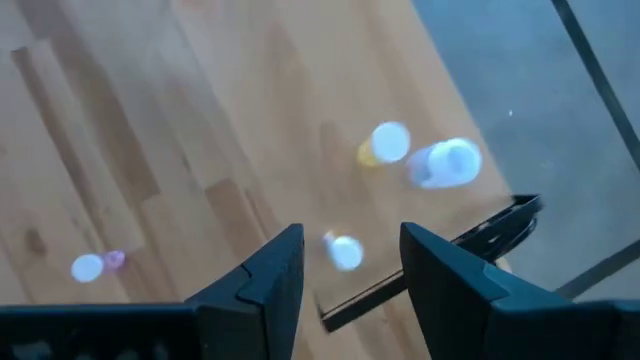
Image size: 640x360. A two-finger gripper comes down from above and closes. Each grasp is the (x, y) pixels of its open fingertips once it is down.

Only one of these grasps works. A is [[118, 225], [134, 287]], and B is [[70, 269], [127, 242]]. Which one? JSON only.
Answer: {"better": "B", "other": "slips"}

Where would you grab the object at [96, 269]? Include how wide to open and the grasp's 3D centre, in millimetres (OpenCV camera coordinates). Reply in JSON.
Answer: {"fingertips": [[96, 242], [109, 283]], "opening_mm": 47, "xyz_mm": [-245, 90, 351]}

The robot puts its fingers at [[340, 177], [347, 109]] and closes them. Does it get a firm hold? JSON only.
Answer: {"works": false, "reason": "slips"}

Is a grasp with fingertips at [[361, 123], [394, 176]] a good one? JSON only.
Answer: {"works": true}

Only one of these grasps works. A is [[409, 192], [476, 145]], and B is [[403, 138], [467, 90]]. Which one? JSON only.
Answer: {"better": "A", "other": "misses"}

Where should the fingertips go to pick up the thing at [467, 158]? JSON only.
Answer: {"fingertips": [[410, 147], [471, 182]]}

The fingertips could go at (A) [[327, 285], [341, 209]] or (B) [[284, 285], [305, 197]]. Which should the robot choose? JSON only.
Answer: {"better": "A", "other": "misses"}

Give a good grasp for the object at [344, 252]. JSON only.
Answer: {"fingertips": [[323, 270], [354, 225]]}

